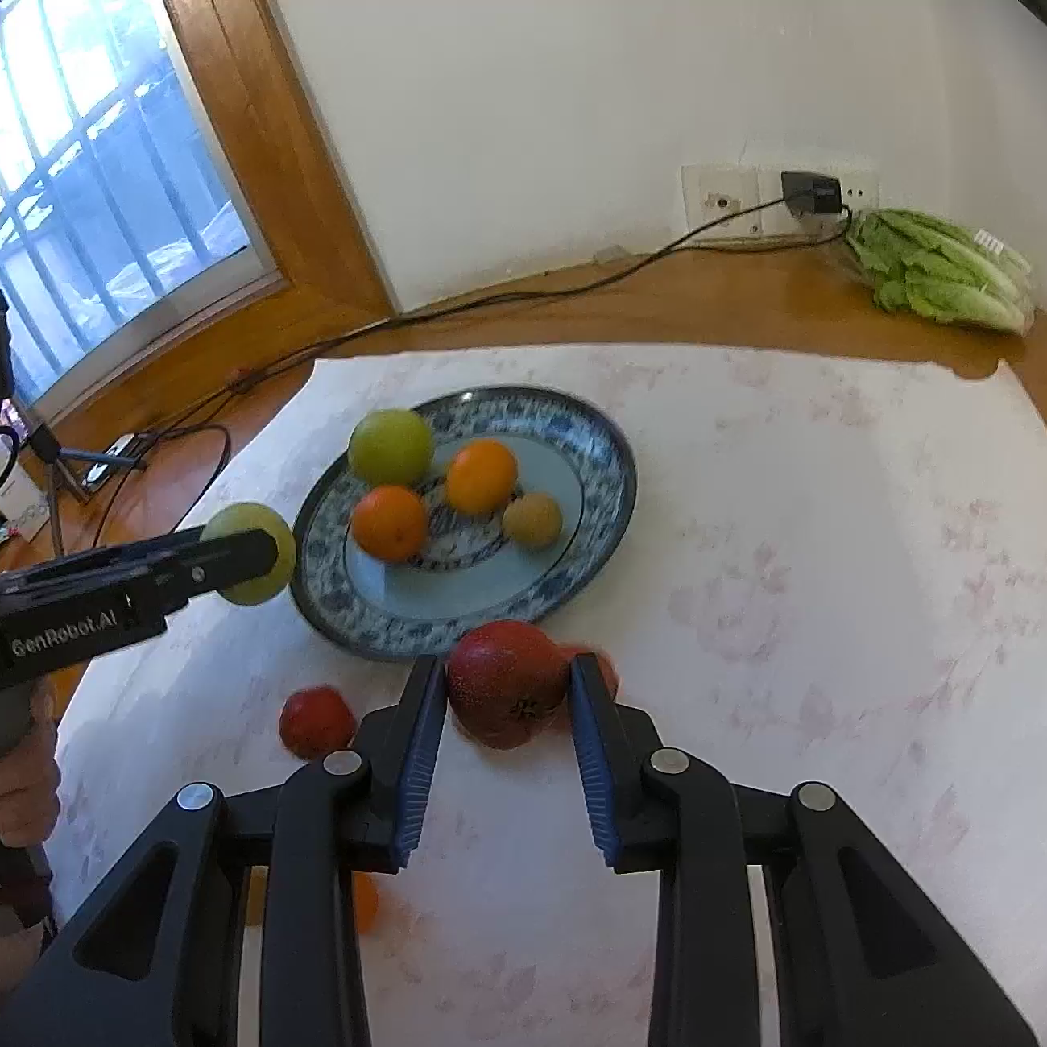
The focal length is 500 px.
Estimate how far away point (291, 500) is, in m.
0.298
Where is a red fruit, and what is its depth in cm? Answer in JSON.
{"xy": [317, 725], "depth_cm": 16.2}
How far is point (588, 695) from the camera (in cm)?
10.1
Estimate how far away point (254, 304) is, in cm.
44.6
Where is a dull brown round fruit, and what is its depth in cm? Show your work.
Location: (532, 521)
Edges: (513, 500), (554, 541)
Apparent size = √((554 - 513)² + (541 - 500)²) = 58 px
Real size ≈ 2.4 cm
Distance = focal length · real size / apparent size = 500 · 2.4 / 58 = 20.7 cm
